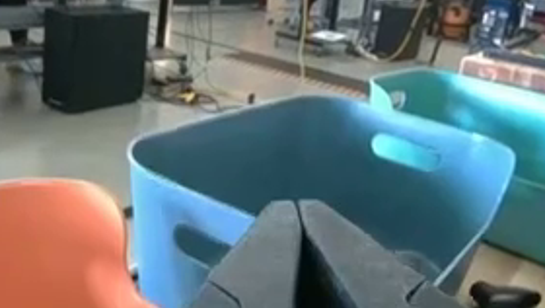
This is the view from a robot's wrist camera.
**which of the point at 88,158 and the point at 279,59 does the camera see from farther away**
The point at 279,59.

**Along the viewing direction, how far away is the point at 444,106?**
2.5ft.

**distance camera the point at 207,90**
14.2ft.

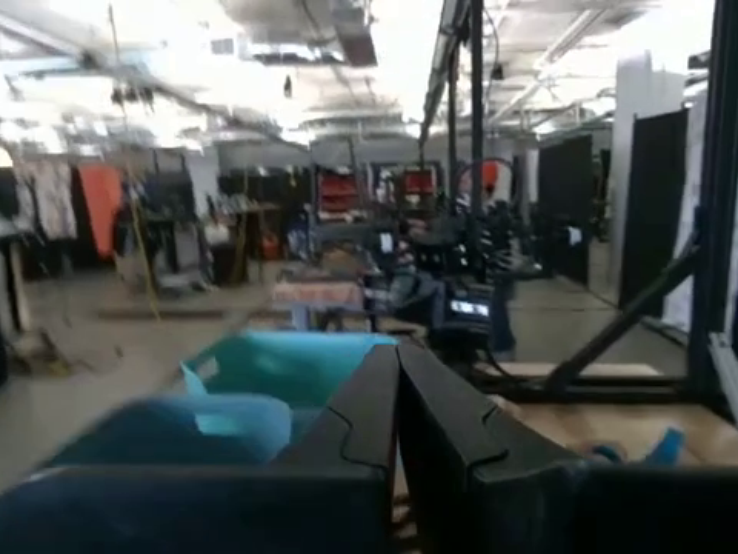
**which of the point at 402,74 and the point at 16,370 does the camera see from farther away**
The point at 402,74.

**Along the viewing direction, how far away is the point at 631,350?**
11.3ft.

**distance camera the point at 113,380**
11.0ft.

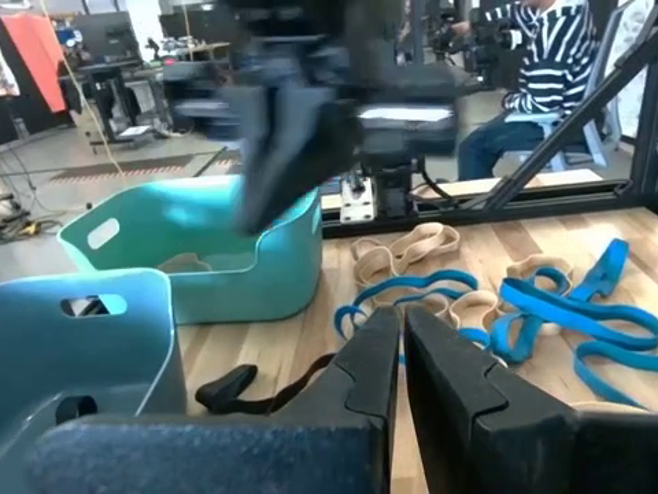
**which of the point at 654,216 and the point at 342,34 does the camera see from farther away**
The point at 654,216.

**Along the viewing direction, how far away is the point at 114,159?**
15.8ft.

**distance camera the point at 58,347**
1.4ft.

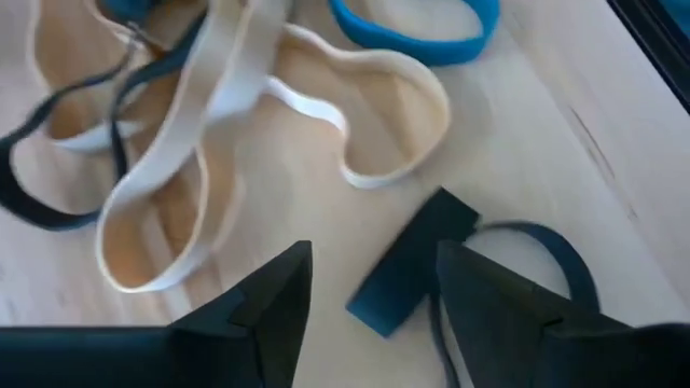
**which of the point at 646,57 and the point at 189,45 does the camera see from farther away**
The point at 646,57.

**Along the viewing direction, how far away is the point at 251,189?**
0.5ft.

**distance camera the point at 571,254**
0.4ft.

